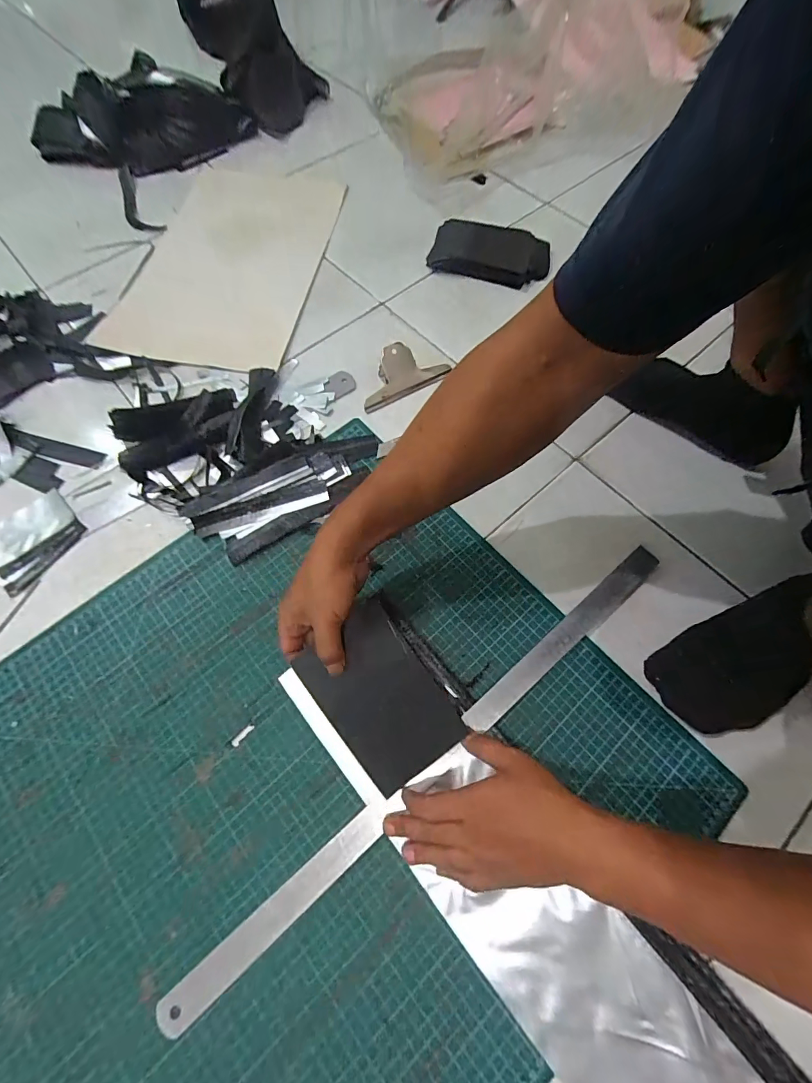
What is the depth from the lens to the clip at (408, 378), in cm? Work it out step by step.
Edge pixels: (363, 409), (452, 365)
Physical size across the view ≈ 13.7 cm
Size in pixels = √((452 − 363)² + (409 − 365)²) = 99 px
Focal length ≈ 410 px
Distance from the camera = focal length × physical size ÷ size in pixels = 410 × 13.7 ÷ 99 = 56.7 cm
